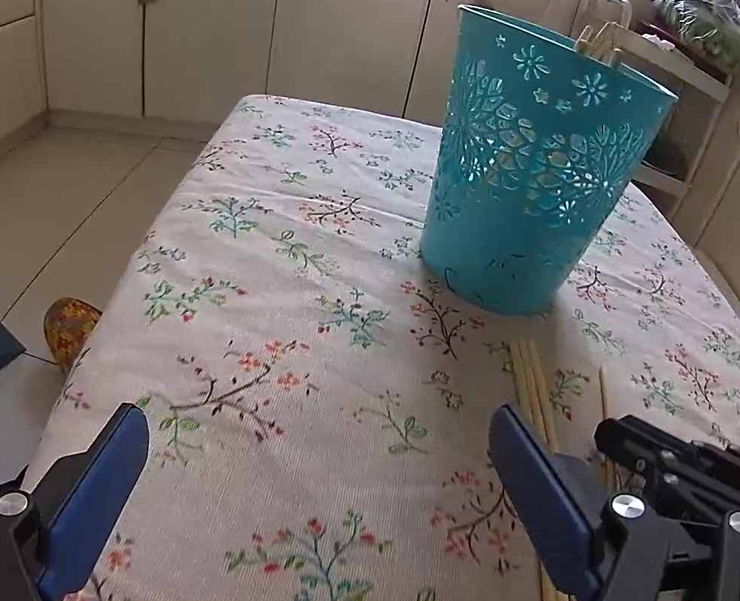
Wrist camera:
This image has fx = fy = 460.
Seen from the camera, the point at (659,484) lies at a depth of 143 mm.
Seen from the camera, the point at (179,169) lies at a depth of 1114 mm.
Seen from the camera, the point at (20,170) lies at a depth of 974 mm.
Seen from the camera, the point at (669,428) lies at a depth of 230 mm.
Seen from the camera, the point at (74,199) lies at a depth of 938 mm.
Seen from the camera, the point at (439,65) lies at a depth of 1046 mm.
